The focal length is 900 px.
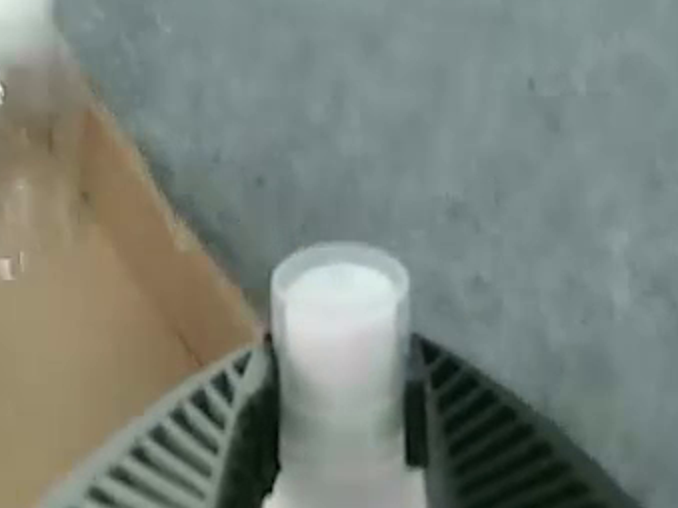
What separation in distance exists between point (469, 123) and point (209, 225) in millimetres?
130

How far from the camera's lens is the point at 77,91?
0.306 m

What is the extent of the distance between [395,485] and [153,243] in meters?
0.182

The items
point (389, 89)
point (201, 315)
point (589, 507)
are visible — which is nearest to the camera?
point (589, 507)

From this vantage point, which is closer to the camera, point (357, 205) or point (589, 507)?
point (589, 507)

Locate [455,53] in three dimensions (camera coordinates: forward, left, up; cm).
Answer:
(43.0, -5.6, 9.7)

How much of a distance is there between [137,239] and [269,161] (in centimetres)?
9.2

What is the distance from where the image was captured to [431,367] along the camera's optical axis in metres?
0.128

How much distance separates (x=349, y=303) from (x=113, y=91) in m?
0.290

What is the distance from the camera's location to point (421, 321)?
0.355 metres

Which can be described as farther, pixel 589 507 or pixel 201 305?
pixel 201 305

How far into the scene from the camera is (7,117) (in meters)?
0.291

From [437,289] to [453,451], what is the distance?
25.6 centimetres

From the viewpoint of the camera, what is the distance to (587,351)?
359mm

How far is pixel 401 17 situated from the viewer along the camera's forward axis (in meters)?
0.436

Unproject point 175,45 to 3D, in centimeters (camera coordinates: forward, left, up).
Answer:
(40.6, 7.3, 9.3)

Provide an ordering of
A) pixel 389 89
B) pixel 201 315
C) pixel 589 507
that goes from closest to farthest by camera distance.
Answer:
1. pixel 589 507
2. pixel 201 315
3. pixel 389 89

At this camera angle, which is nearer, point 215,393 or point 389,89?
point 215,393

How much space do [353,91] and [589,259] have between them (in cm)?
12.9

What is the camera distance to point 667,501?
33.6 centimetres

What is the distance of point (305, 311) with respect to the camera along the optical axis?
126mm

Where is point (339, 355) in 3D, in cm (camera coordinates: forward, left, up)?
(12.5, 0.0, -1.4)

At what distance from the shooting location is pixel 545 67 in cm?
43.7
